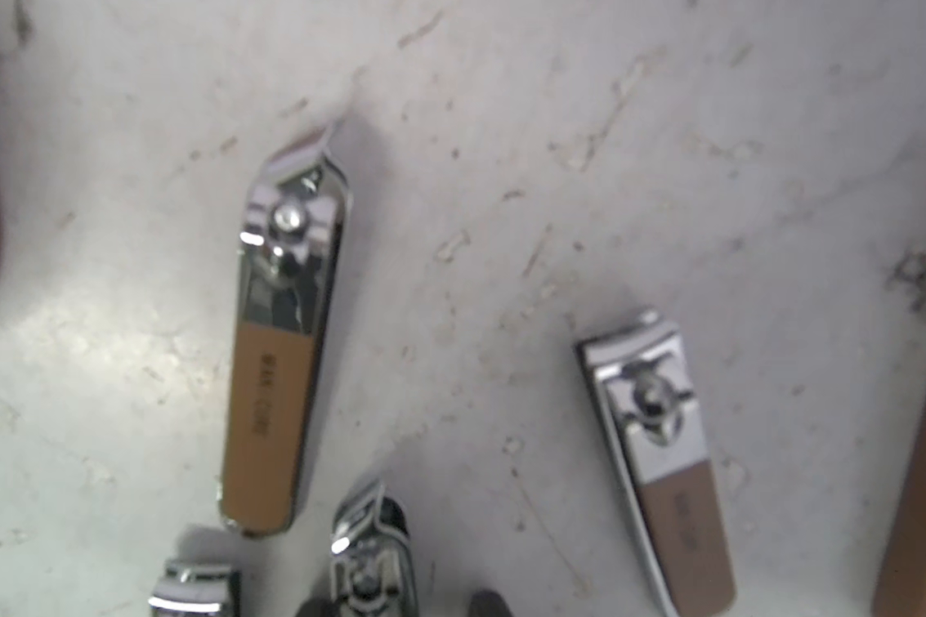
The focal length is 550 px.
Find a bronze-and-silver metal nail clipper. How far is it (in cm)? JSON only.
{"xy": [299, 196], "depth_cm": 6.6}
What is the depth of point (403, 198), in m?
0.074
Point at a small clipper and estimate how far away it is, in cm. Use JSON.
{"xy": [637, 370], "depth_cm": 7.4}
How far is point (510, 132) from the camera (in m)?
0.072
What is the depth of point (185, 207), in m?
0.074
